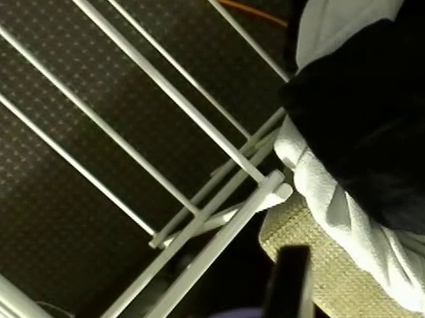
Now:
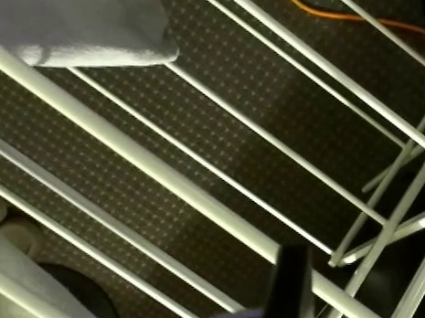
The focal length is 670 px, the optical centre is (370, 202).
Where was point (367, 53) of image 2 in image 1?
[232, 39]
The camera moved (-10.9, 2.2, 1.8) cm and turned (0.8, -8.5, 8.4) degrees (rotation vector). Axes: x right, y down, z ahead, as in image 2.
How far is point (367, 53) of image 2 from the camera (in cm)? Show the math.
In image 1: (232, 39)
Lens distortion: small
With the camera's turn undone = (232, 39) rotated by (-0.8, 8.5, -8.4) degrees = (312, 66)
Parallax in x = 312 − 367 = -55 px
Pixels from centre = 312 − 370 = -58 px
Depth = (focal length × move right − pixels from centre × move ahead) / parallax = (670 × (-10.9) − (-58) × 1.8) / (-55) = (-7303 − (-104.4)) / (-55) = -7198.6 / (-55) = 130.9 cm
